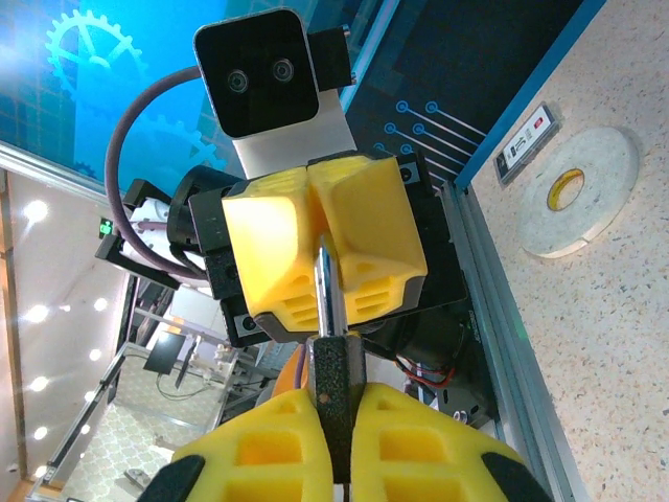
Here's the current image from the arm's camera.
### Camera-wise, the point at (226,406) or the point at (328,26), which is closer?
The point at (328,26)

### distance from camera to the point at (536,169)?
44 cm

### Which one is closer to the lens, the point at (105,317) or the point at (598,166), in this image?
The point at (598,166)

